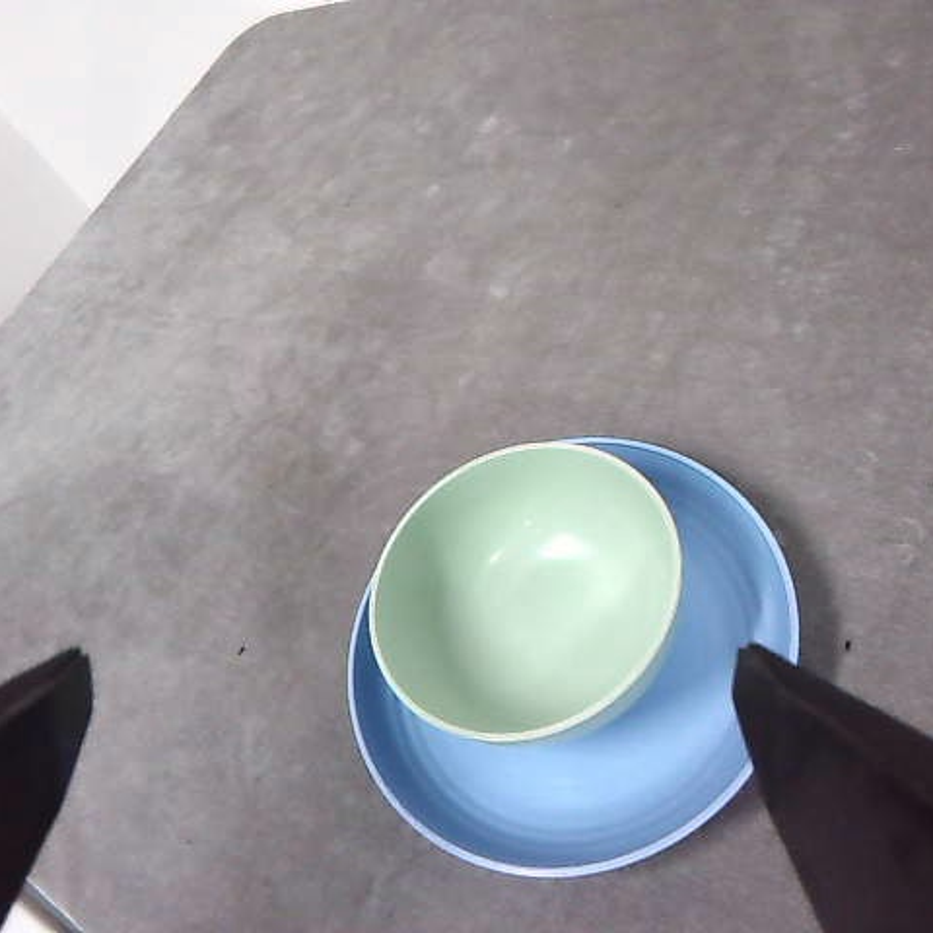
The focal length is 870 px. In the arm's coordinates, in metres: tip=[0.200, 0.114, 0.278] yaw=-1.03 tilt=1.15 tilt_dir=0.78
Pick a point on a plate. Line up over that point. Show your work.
Plate: at (718, 747)
Going straight down, the gripper lands: below the image
Offset right in the image ≈ 0.004 m
Offset up in the image ≈ 0.086 m
Image right, in the arm's axes = (cos(yaw), sin(yaw)) = (cos(-1.03), sin(-1.03)) = (0.515, -0.857)
Image up, in the arm's axes = (-sin(yaw), cos(yaw)) = (0.857, 0.515)
Move = offset right × image right + offset up × image up = 0.004 × (0.515, -0.857) + 0.086 × (0.857, 0.515) = (0.076, 0.041) m
New position = tip + move = (0.200, 0.114) + (0.076, 0.041) = (0.276, 0.155) m
Distance to move = √(0.076² + 0.041²) = 0.086 m
Lined up to begin with (within 0.02 m)? 0.086 ≥ 0.02, so no
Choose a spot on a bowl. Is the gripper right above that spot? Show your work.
Bowl: at (527, 589)
Going straight down, the gripper lands: below the image
Offset right in the image ≈ -0.064 m
Offset up in the image ≈ 0.173 m
Image right, in the arm's axes = (cos(yaw), sin(yaw)) = (cos(-1.03), sin(-1.03)) = (0.515, -0.857)
Image up, in the arm's axes = (-sin(yaw), cos(yaw)) = (0.857, 0.515)
Move = offset right × image right + offset up × image up = -0.064 × (0.515, -0.857) + 0.173 × (0.857, 0.515) = (0.115, 0.144) m
New position = tip + move = (0.200, 0.114) + (0.115, 0.144) = (0.315, 0.258) m
Distance to move = √(0.115² + 0.144²) = 0.184 m
Lined up (within 0.02 m)? 0.184 ≥ 0.02, so no
